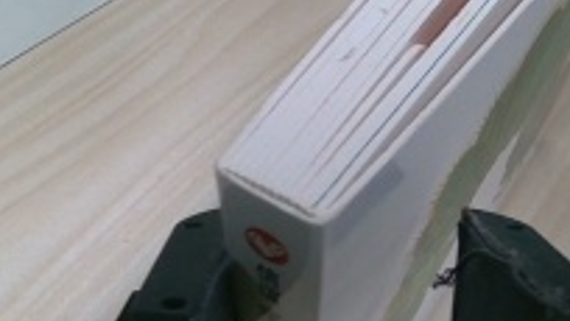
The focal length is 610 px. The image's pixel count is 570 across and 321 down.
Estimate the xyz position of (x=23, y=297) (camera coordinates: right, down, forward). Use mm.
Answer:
(-83, 44, 191)

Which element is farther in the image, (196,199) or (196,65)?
(196,65)

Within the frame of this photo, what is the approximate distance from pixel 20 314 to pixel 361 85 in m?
0.15

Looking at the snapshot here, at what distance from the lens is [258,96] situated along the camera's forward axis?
254 mm

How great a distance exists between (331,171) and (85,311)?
146 mm

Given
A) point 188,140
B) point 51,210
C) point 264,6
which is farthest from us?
point 264,6

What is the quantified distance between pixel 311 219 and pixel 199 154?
16.8 centimetres

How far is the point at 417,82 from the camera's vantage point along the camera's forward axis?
0.255 feet

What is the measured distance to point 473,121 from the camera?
10.0 cm

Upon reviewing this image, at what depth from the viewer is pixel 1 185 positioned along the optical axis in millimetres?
215

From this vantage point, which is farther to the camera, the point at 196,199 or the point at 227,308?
the point at 196,199

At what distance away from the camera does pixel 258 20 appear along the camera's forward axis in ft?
0.92

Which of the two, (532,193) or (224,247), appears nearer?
(224,247)

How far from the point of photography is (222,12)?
11.07 inches

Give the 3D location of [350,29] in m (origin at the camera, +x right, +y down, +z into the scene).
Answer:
(0.009, -0.017, 0.082)

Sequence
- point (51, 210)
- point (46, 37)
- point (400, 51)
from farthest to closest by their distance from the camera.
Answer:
point (46, 37), point (51, 210), point (400, 51)

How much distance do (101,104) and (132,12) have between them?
2.11 inches

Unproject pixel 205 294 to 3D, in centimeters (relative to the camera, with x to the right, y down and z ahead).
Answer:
(-1.0, 1.7, 7.7)

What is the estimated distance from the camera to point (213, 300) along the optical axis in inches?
3.10

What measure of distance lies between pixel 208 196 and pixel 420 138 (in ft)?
0.50

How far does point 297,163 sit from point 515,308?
36mm

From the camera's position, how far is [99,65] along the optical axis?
0.25m

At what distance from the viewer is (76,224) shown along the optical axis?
0.21m
